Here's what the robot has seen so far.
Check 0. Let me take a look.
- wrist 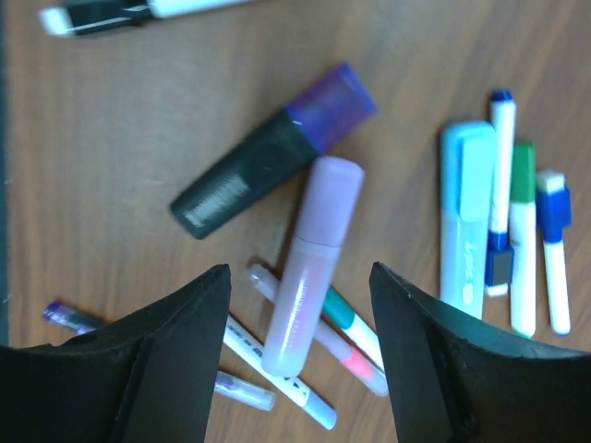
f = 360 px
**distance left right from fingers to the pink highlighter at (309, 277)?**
0.2 inches to the right

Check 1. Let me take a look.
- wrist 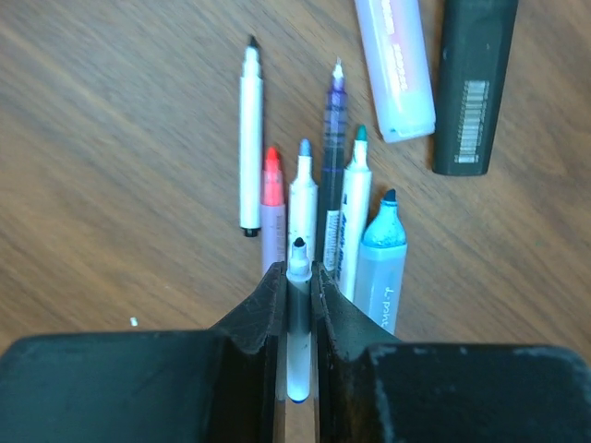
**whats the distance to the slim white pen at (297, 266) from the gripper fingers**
1.1 inches

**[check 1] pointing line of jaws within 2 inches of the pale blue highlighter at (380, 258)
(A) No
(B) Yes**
B

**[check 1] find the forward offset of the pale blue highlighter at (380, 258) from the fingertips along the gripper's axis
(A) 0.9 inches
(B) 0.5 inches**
B

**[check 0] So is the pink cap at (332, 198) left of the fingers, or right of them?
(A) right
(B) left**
A

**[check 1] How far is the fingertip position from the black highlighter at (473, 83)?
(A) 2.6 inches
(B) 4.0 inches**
B

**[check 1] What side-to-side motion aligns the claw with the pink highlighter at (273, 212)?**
0.5 inches to the left

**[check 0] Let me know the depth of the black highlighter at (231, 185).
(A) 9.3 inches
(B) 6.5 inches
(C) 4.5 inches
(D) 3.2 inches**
B

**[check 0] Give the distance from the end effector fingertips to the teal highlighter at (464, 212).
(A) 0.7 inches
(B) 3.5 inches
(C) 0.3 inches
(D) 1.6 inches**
B

